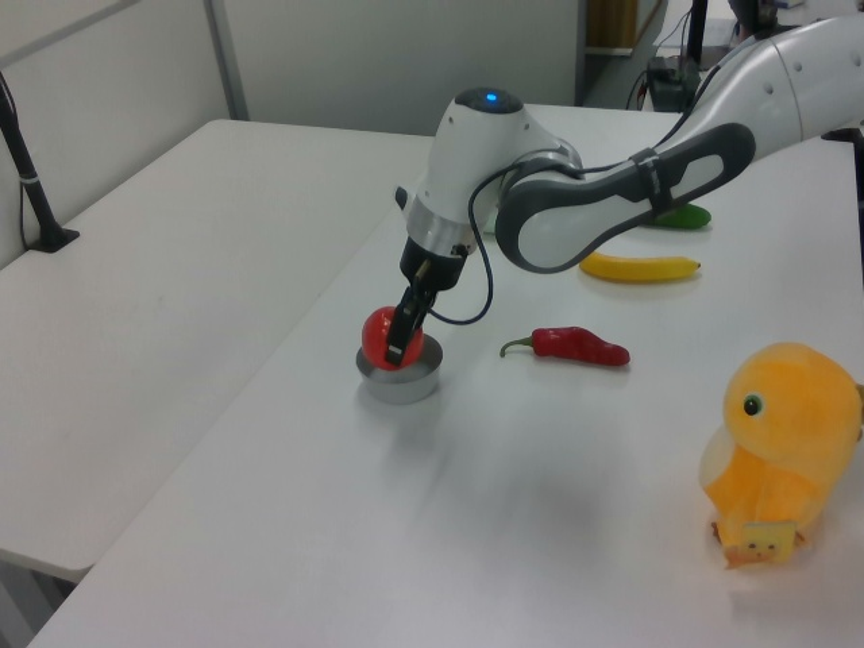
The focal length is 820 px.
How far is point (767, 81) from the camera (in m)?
0.786
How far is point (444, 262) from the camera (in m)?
0.941
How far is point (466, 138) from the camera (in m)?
0.844
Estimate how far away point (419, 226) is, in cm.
92.0
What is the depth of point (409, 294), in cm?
97.1
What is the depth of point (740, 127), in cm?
77.9
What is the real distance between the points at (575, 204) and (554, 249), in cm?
4.8
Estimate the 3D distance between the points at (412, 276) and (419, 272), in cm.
1.1
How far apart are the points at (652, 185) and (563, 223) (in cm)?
9.2
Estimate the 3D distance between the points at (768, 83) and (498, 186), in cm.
28.5
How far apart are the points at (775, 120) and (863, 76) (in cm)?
8.5
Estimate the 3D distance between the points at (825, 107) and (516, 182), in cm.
30.2
